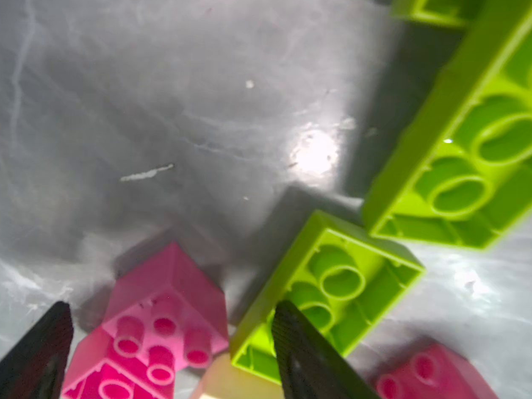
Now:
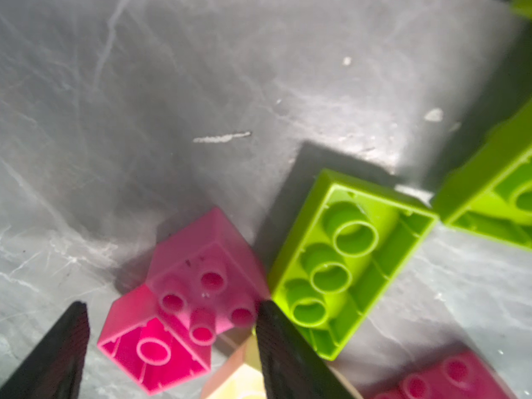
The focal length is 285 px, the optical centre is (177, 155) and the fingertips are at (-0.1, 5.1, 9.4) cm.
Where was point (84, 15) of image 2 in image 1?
out of view
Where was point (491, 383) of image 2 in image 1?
[458, 376]
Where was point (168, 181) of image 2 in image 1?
[107, 222]
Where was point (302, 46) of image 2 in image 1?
[202, 76]
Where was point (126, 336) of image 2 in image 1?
[88, 380]
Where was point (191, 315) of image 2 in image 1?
[148, 357]
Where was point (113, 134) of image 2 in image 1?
[42, 183]
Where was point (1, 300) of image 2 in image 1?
out of view
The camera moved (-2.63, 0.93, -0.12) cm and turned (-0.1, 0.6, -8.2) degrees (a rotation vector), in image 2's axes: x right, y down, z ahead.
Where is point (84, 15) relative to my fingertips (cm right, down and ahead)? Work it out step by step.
In image 1: out of view, so can't triangulate
Depth by eye: about 8.7 cm
Right of the camera: about -2.8 cm
Down from the camera: about -4.0 cm
From the fingertips = (right, down, depth) - fingertips = (-2.8, -4.0, 8.7) - (-0.1, 5.1, 9.4) = (-2.7, -9.1, -0.7) cm
Would closing now pinch that exact spot? no
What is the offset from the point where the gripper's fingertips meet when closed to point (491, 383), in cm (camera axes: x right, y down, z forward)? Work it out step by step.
In image 1: (458, 376)
Lens distortion: small
Corrected for the turn = (458, 376) rotated by (0.1, -0.6, 8.2) degrees = (418, 410)
Shift in x = 418 - 491 = -73 px
Pixels from centre = 418 - 177 = 241 px
Depth = (focal length * move right - pixels from centre * move ahead) / shift = (285 * (-2.63) - 241 * (-0.12)) / (-73) = (-749.55 - (-28.92)) / (-73) = -720.63 / (-73) = 9.9 cm
Right of the camera: about 11.0 cm
Down from the camera: about 7.4 cm
From the fingertips = (right, down, depth) - fingertips = (11.0, 7.4, 9.9) - (-0.1, 5.1, 9.4) = (11.1, 2.3, 0.5) cm
Would closing now pinch that exact spot? no
